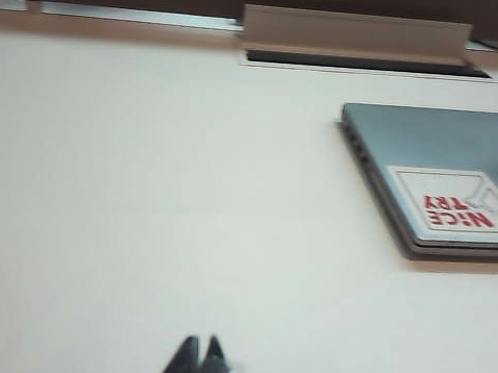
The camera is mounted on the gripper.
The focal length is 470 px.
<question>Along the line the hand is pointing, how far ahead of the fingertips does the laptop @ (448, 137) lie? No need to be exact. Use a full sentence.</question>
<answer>The forward offset of the laptop @ (448, 137) from the gripper's fingertips along the tool axis is 37 centimetres.</answer>
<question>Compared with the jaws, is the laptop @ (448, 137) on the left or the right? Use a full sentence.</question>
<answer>Relative to the end effector, the laptop @ (448, 137) falls on the right.</answer>
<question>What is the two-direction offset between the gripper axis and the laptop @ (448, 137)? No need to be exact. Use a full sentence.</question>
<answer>In the end effector's frame, pointing the fingers straight at the laptop @ (448, 137) calls for a shift of 21 centimetres to the right and 13 centimetres down.</answer>
